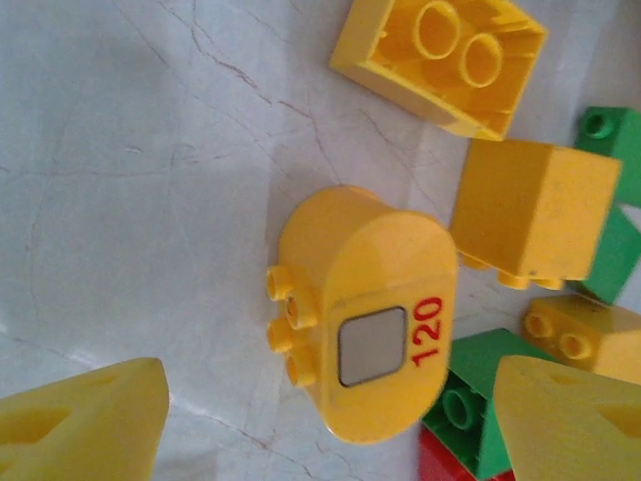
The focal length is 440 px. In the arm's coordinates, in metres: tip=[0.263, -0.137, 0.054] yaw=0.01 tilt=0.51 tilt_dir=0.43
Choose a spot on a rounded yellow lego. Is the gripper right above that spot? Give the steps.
Rounded yellow lego: at (361, 283)
Where the gripper would land: (307, 353)
Offset right in the image ≈ 0.011 m
Offset up in the image ≈ 0.018 m
Image right, in the arm's axes = (cos(yaw), sin(yaw)) = (cos(0.01), sin(0.01)) = (1.000, 0.010)
Image up, in the arm's axes = (-sin(yaw), cos(yaw)) = (-0.010, 1.000)
Move = offset right * image right + offset up * image up = 0.011 * (1.000, 0.010) + 0.018 * (-0.010, 1.000) = (0.011, 0.018) m
Target = tip + move = (0.263, -0.137) + (0.011, 0.018) = (0.274, -0.119) m
Distance to move = sqrt(0.011^2 + 0.018^2) = 0.021 m
Lined up (within 0.02 m)? 0.021 >= 0.02, so no
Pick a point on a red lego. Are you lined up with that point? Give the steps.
Red lego: at (440, 464)
Where the gripper would land: (307, 353)
Offset right in the image ≈ 0.055 m
Offset up in the image ≈ -0.067 m
Image right, in the arm's axes = (cos(yaw), sin(yaw)) = (cos(0.01), sin(0.01)) = (1.000, 0.010)
Image up, in the arm's axes = (-sin(yaw), cos(yaw)) = (-0.010, 1.000)
Move = offset right * image right + offset up * image up = 0.055 * (1.000, 0.010) + (-0.067) * (-0.010, 1.000) = (0.056, -0.066) m
Target = tip + move = (0.263, -0.137) + (0.056, -0.066) = (0.319, -0.203) m
Distance to move = sqrt(0.056^2 + (-0.066)^2) = 0.087 m
Lined up (within 0.02 m)? 0.087 >= 0.02, so no
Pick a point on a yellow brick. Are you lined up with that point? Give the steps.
Yellow brick: at (531, 206)
Where the gripper would land: (307, 353)
Offset right in the image ≈ 0.066 m
Offset up in the image ≈ 0.029 m
Image right, in the arm's axes = (cos(yaw), sin(yaw)) = (cos(0.01), sin(0.01)) = (1.000, 0.010)
Image up, in the arm's axes = (-sin(yaw), cos(yaw)) = (-0.010, 1.000)
Move = offset right * image right + offset up * image up = 0.066 * (1.000, 0.010) + 0.029 * (-0.010, 1.000) = (0.066, 0.030) m
Target = tip + move = (0.263, -0.137) + (0.066, 0.030) = (0.329, -0.107) m
Distance to move = sqrt(0.066^2 + 0.030^2) = 0.072 m
Lined up (within 0.02 m)? 0.072 >= 0.02, so no
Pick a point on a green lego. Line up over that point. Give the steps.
Green lego: at (620, 133)
Where the gripper would land: (307, 353)
Offset right in the image ≈ 0.124 m
Offset up in the image ≈ 0.047 m
Image right, in the arm's axes = (cos(yaw), sin(yaw)) = (cos(0.01), sin(0.01)) = (1.000, 0.010)
Image up, in the arm's axes = (-sin(yaw), cos(yaw)) = (-0.010, 1.000)
Move = offset right * image right + offset up * image up = 0.124 * (1.000, 0.010) + 0.047 * (-0.010, 1.000) = (0.124, 0.048) m
Target = tip + move = (0.263, -0.137) + (0.124, 0.048) = (0.387, -0.089) m
Distance to move = sqrt(0.124^2 + 0.048^2) = 0.133 m
Lined up before moving (within 0.02 m)? 0.133 >= 0.02, so no
